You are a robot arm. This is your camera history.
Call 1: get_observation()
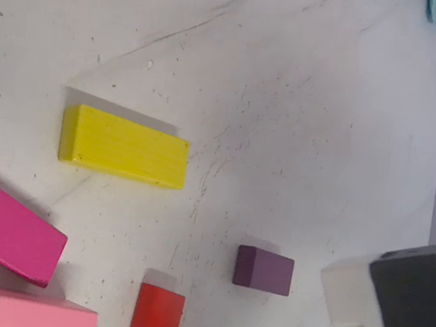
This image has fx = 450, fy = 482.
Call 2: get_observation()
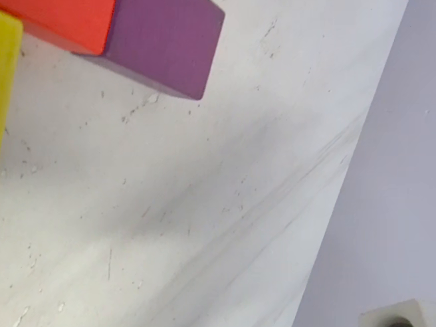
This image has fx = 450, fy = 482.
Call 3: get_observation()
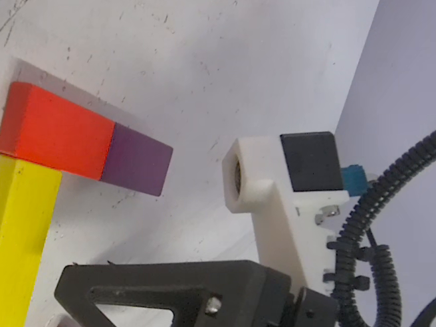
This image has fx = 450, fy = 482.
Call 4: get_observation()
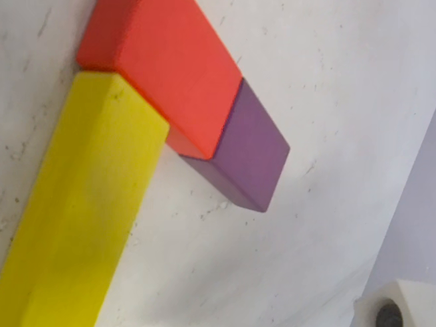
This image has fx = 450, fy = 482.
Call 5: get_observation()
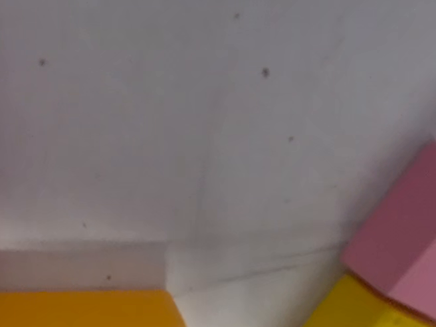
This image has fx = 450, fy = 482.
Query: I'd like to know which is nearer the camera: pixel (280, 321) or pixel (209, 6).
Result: Pixel (209, 6)
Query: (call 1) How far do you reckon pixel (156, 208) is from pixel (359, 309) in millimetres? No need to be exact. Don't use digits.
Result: One hundred twenty-four millimetres
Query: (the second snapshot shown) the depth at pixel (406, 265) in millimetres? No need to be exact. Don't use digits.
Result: Five hundred twenty millimetres
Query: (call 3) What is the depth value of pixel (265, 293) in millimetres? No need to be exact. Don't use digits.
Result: One hundred eighty-two millimetres
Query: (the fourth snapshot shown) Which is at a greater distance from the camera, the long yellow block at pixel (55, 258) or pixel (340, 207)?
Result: Pixel (340, 207)
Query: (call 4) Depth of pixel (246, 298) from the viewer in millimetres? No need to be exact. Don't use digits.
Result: Two hundred fifty-nine millimetres
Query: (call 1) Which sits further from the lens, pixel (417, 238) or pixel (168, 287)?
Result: Pixel (417, 238)
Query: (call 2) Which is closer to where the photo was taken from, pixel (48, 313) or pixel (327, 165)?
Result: Pixel (48, 313)
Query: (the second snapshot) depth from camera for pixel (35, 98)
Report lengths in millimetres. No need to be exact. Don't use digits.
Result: One hundred eighteen millimetres
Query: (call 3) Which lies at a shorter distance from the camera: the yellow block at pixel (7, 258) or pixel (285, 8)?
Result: The yellow block at pixel (7, 258)
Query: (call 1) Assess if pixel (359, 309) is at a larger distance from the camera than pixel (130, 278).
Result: No
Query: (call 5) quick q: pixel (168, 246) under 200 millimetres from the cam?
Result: Yes
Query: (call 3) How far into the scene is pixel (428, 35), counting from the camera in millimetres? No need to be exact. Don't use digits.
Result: Six hundred forty-eight millimetres
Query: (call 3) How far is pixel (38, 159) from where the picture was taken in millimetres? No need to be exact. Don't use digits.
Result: One hundred eighty-four millimetres
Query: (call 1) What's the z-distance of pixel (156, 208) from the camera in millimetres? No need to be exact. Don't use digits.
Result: Two hundred ninety-seven millimetres
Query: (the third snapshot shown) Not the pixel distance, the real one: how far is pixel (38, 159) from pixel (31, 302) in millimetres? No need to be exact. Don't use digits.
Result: Seventy-nine millimetres
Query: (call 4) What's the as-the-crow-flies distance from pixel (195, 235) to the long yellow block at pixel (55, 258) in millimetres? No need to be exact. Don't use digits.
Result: Ninety-six millimetres
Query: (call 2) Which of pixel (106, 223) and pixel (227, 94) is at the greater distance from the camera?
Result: Pixel (227, 94)
